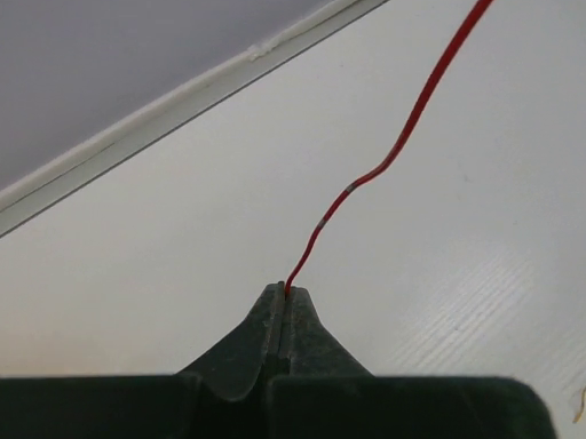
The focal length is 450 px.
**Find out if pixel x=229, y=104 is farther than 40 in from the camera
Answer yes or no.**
no

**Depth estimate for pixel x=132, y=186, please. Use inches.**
14.7 in

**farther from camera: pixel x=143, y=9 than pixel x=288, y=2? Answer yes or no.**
no

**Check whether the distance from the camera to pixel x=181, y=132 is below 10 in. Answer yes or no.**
no

